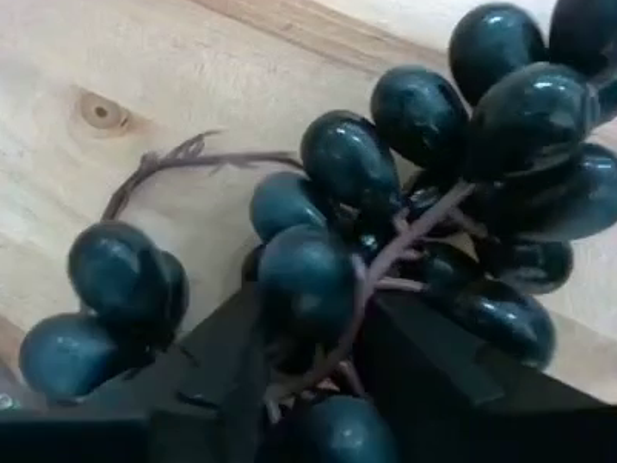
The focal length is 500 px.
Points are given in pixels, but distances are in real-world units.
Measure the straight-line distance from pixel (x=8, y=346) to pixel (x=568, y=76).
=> roughly 142 millimetres
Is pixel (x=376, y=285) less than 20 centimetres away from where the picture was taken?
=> yes
